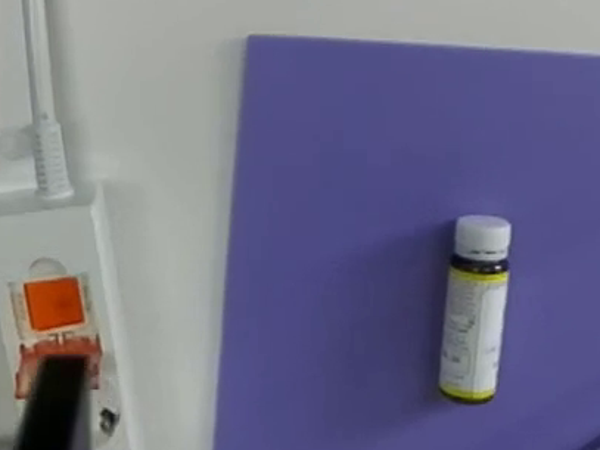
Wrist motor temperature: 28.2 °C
1. What's the camera depth reading for pixel 291,196? Reply in plain English.
The depth is 18.1 inches.
2. How far back from the lens is pixel 473,279? Reply in plain English.
Somewhere near 17.9 inches.
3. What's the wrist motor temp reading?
28.2 °C
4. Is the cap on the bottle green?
No, it's white.
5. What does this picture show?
A small dark bottle with a white cap and a white and yellow label on a purple panel, with a white cable and a white device with an orange switch at the left.
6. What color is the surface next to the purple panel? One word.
White
7. Tell me the distance between the camera and the orange-red switch @ 56,301. Reply in plain English.
It's roughly 16.6 inches from the lens.
